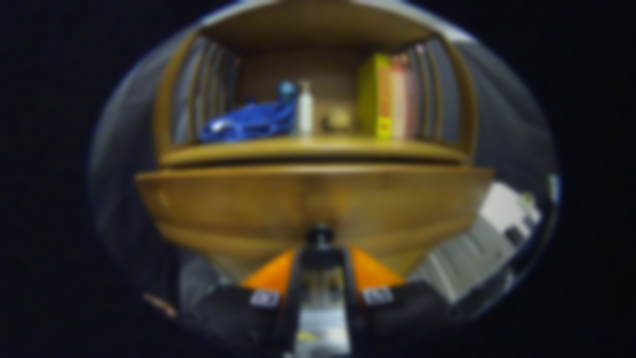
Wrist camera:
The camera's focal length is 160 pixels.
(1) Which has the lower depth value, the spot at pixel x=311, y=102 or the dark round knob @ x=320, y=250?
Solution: The spot at pixel x=311, y=102 and the dark round knob @ x=320, y=250 differ in depth, and the closer of them is the dark round knob @ x=320, y=250.
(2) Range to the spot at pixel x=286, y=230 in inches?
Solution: The camera depth at the spot at pixel x=286, y=230 is 6.1 inches.
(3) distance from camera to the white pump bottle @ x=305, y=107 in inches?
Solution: The depth of the white pump bottle @ x=305, y=107 is 18.0 inches.
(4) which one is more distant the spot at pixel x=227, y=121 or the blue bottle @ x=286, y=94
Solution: Comparing how far the spot at pixel x=227, y=121 and the blue bottle @ x=286, y=94 are from the camera, the farther is the blue bottle @ x=286, y=94.
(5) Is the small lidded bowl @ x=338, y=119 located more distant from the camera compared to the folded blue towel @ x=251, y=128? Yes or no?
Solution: yes
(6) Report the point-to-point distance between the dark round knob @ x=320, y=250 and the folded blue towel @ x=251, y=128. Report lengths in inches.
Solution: Between the dark round knob @ x=320, y=250 and the folded blue towel @ x=251, y=128, the distance is 10.3 inches.
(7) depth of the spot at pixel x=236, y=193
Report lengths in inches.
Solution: The distance between the lens and the spot at pixel x=236, y=193 is 5.4 inches.
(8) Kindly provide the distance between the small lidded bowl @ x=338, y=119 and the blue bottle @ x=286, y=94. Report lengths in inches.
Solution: The distance from the small lidded bowl @ x=338, y=119 to the blue bottle @ x=286, y=94 is 7.4 inches.
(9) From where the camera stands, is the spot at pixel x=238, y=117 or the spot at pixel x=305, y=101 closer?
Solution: Between the spot at pixel x=238, y=117 and the spot at pixel x=305, y=101, the one closer to the camera is the spot at pixel x=238, y=117.
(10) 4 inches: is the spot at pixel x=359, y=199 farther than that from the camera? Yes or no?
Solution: yes
